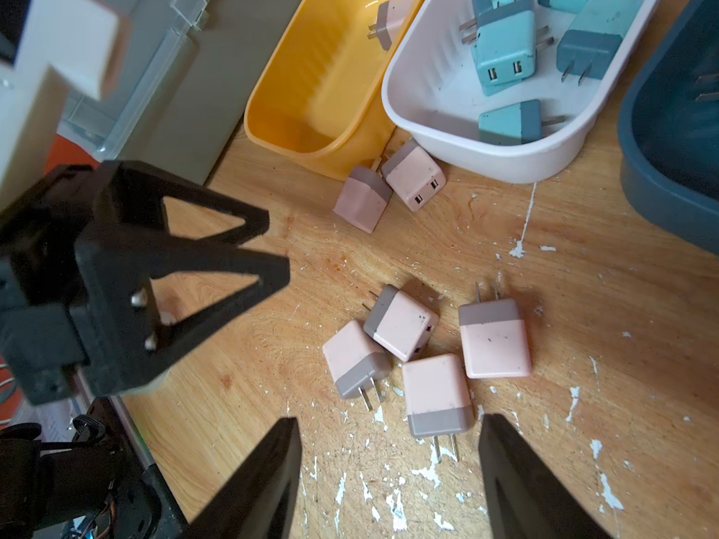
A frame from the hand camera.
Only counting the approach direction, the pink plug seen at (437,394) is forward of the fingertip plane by 3.3 in.
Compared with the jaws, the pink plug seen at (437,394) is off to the right.
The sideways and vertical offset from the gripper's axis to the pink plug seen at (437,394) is 1.2 in to the right and 3.2 in down.
